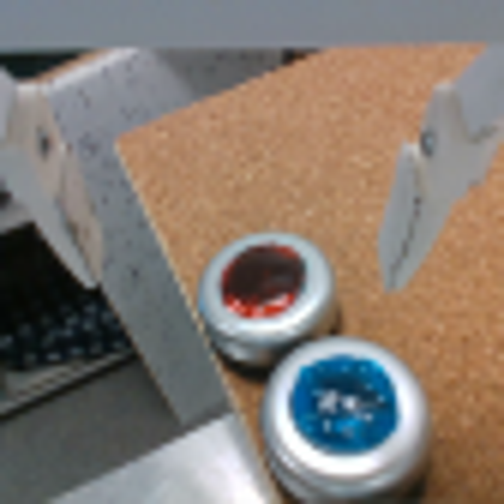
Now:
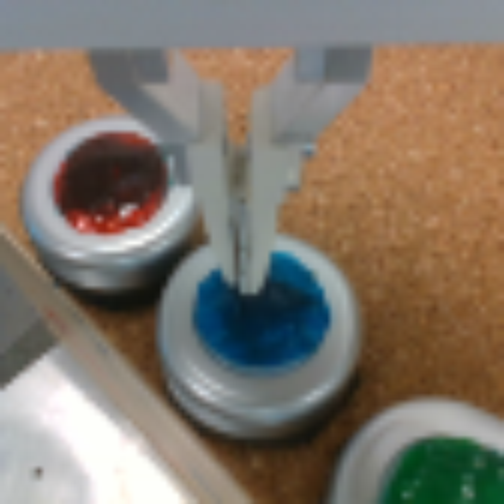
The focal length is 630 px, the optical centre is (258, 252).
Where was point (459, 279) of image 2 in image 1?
out of view
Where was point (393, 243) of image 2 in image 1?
[494, 380]
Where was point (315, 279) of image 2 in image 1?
[392, 387]
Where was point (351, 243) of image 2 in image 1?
[454, 372]
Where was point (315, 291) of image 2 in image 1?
[389, 397]
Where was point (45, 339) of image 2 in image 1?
[229, 413]
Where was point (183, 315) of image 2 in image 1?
[283, 391]
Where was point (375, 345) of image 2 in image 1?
[450, 465]
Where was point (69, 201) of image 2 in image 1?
[229, 288]
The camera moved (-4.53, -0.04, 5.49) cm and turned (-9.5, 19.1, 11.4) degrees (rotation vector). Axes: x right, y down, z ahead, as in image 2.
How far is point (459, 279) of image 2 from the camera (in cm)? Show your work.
In image 1: out of view, so can't triangulate
Depth: about 25.5 cm
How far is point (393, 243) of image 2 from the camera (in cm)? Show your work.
In image 1: (494, 380)
Lens distortion: small
Corrected for the turn = (494, 380) rotated by (9.5, -19.1, -11.4) degrees = (282, 244)
Disparity in x = 282 - 393 = -111 px
Pixels from centre = 282 - 258 = 24 px
Depth = (focal length * move right - pixels from centre * move ahead) / disparity = (630 * (-4.53) - 24 * 5.49) / (-111) = (-2853.9 - 131.76) / (-111) = -2985.66 / (-111) = 26.9 cm
